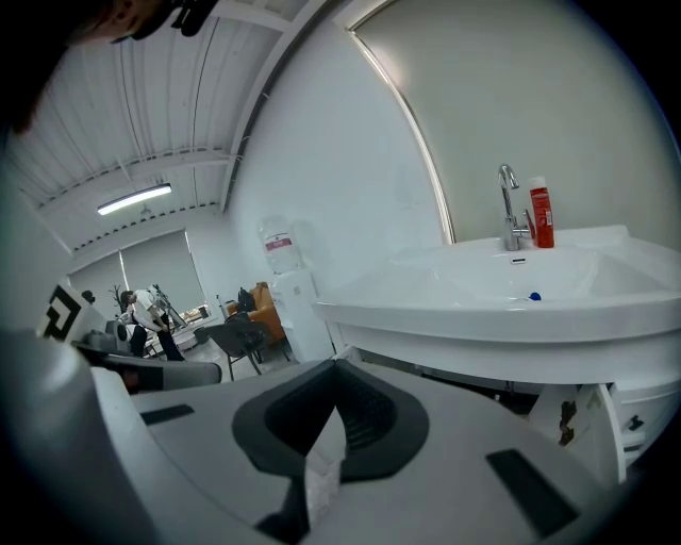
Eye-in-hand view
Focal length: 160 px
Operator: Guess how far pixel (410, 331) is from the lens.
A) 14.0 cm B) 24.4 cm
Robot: B) 24.4 cm
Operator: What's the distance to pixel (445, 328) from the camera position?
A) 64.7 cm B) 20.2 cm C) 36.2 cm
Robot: B) 20.2 cm
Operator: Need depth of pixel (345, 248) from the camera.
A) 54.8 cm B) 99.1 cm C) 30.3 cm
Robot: B) 99.1 cm
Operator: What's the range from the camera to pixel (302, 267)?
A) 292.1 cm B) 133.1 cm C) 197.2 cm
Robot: B) 133.1 cm
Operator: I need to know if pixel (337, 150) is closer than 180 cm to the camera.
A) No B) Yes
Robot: B) Yes
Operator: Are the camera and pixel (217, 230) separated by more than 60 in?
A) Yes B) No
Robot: A) Yes
